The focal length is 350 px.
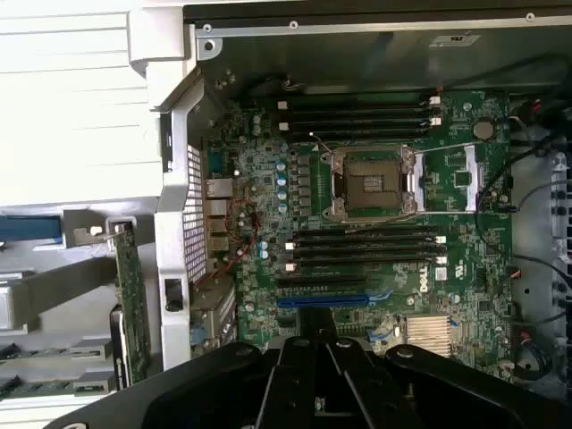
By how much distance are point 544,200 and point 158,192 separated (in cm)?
41.5

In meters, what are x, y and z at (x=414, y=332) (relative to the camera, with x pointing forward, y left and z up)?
(0.358, -0.132, -0.116)

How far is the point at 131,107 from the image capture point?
370 millimetres

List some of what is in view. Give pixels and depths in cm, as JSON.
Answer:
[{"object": "open cpu socket", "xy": [374, 180], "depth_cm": 35.5}, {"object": "green motherboard", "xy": [259, 179], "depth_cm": 35.9}]

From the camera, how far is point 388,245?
0.36m

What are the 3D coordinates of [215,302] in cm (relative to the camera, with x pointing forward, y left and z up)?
(27.3, 5.4, -6.5)

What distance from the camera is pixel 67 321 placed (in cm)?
37.1

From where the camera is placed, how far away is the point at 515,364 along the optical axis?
36.6 cm

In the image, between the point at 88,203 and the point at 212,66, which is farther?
the point at 88,203

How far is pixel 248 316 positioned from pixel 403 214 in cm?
19.0

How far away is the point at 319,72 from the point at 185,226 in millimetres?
171

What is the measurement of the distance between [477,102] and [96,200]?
0.41 meters

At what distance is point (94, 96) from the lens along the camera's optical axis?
1.212ft

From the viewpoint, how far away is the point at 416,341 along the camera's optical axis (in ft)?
1.18

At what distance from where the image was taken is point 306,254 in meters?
0.36

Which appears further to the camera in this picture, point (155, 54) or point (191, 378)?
point (155, 54)

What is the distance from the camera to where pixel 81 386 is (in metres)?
0.36

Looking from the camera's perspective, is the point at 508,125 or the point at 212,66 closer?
the point at 212,66
